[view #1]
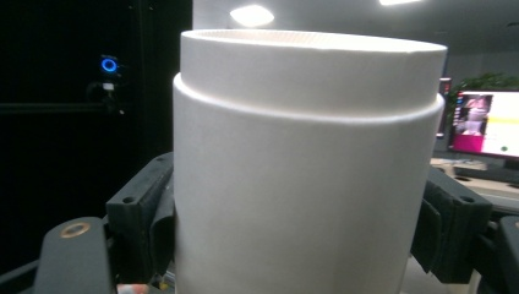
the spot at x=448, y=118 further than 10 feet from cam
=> no
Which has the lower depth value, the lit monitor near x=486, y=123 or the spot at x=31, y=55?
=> the spot at x=31, y=55
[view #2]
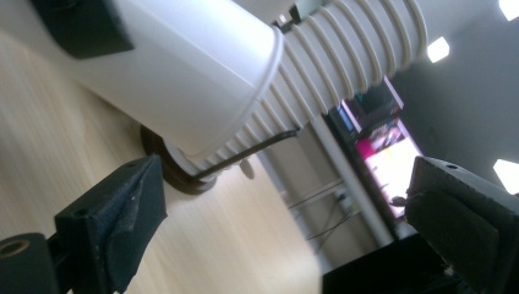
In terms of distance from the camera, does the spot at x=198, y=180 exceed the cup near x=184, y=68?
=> yes
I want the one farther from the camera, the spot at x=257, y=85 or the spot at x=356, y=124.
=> the spot at x=356, y=124
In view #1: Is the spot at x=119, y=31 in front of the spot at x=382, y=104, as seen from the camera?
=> no
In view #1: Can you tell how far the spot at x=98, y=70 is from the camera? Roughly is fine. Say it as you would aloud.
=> four feet
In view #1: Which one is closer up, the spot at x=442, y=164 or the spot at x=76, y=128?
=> the spot at x=76, y=128
